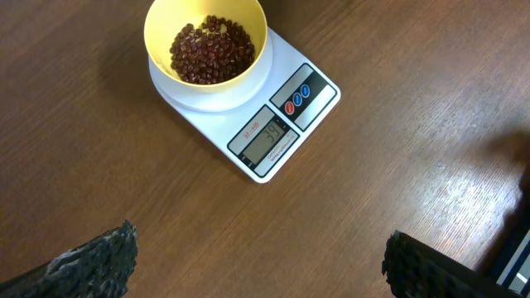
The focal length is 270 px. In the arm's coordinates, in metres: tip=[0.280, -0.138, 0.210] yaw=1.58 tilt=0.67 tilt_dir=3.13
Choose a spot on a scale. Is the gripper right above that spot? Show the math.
Scale: at (273, 124)
Where the gripper would land: (260, 219)
Offset right in the picture ≈ 0.014 m
Offset up in the picture ≈ 0.109 m
Picture right, in the arm's axes = (cos(yaw), sin(yaw)) = (cos(1.58), sin(1.58)) = (-0.009, 1.000)
Picture up, in the arm's axes = (-sin(yaw), cos(yaw)) = (-1.000, -0.009)
Move = offset right * picture right + offset up * picture up = 0.014 * (-0.009, 1.000) + 0.109 * (-1.000, -0.009) = (-0.109, 0.013) m
Target = tip + move = (0.280, -0.138) + (-0.109, 0.013) = (0.171, -0.125) m
Length of the move = sqrt((-0.109)^2 + 0.013^2) = 0.110 m
Lined up (within 0.02 m)? 0.110 >= 0.02, so no
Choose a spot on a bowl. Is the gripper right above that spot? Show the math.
Bowl: at (207, 41)
Where the gripper would land: (260, 219)
Offset right in the picture ≈ -0.062 m
Offset up in the picture ≈ 0.195 m
Picture right, in the arm's axes = (cos(yaw), sin(yaw)) = (cos(1.58), sin(1.58)) = (-0.009, 1.000)
Picture up, in the arm's axes = (-sin(yaw), cos(yaw)) = (-1.000, -0.009)
Move = offset right * picture right + offset up * picture up = -0.062 * (-0.009, 1.000) + 0.195 * (-1.000, -0.009) = (-0.194, -0.064) m
Target = tip + move = (0.280, -0.138) + (-0.194, -0.064) = (0.086, -0.202) m
Length of the move = sqrt((-0.194)^2 + (-0.064)^2) = 0.204 m
Lined up (within 0.02 m)? 0.204 >= 0.02, so no
